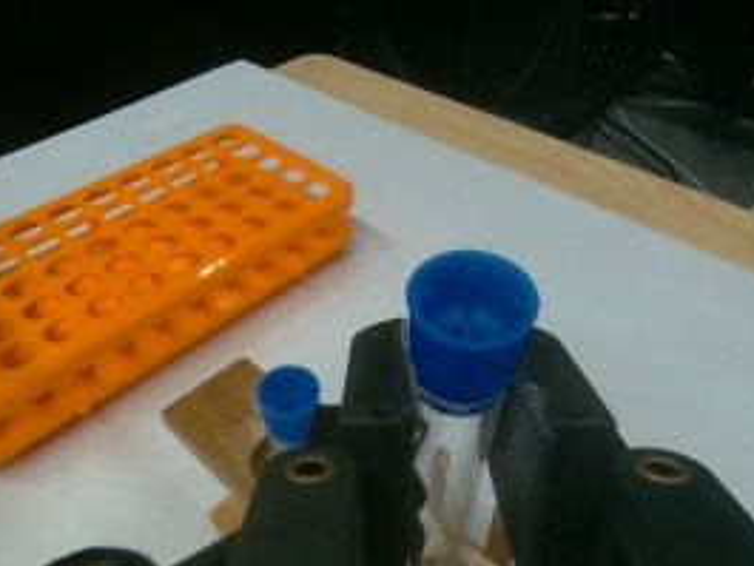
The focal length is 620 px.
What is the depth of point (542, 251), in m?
0.392
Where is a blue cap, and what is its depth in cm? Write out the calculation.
Pixel: (470, 291)
Opposite edges: (473, 251), (473, 410)
Size in pixels = 410 - 251 = 159 px
True size ≈ 2.1 cm
Distance = focal length · true size / size in pixels = 620 · 2.1 / 159 = 8.2 cm
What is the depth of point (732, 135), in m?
1.743
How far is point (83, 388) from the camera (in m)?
0.295
